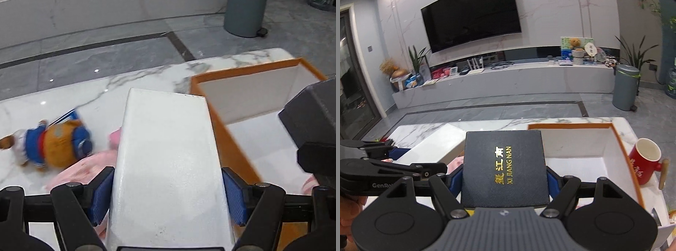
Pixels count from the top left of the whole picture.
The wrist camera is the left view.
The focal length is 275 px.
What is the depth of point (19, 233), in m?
0.061
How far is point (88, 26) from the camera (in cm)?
159.4
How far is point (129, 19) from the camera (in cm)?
166.1
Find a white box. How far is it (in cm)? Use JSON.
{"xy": [170, 167], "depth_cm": 13.1}
